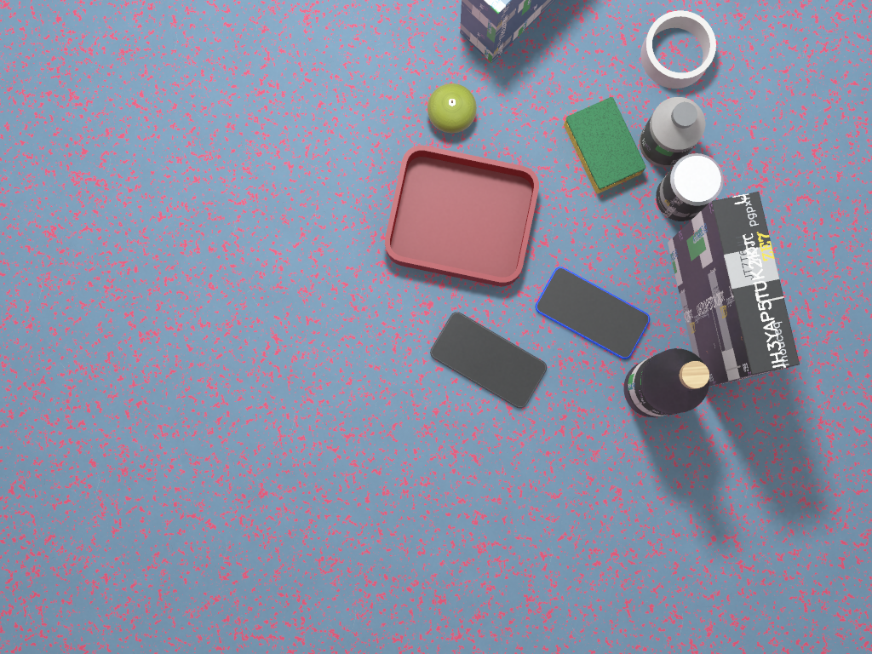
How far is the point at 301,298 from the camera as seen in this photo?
179.4 centimetres

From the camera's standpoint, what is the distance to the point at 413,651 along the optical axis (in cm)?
175.0

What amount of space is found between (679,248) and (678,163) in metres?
0.11

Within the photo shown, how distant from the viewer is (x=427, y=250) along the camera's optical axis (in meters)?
1.80

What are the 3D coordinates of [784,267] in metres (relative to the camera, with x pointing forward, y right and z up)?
(1.797, 0.462, 0.078)

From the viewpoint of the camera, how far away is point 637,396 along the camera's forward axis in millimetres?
1679

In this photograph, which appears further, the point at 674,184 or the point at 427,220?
the point at 427,220

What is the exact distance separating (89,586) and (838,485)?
98.1cm

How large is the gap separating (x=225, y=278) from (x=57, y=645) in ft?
1.71

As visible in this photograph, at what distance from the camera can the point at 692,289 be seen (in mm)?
1703

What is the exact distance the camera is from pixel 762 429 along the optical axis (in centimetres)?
177.7

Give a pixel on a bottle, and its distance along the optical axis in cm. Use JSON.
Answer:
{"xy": [672, 131], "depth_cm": 168.6}

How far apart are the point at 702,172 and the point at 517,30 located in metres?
0.32

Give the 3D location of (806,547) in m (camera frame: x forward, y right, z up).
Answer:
(1.762, 0.480, -0.287)

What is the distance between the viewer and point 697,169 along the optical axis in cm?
168.6

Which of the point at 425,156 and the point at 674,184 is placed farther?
the point at 425,156

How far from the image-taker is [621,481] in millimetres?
1770
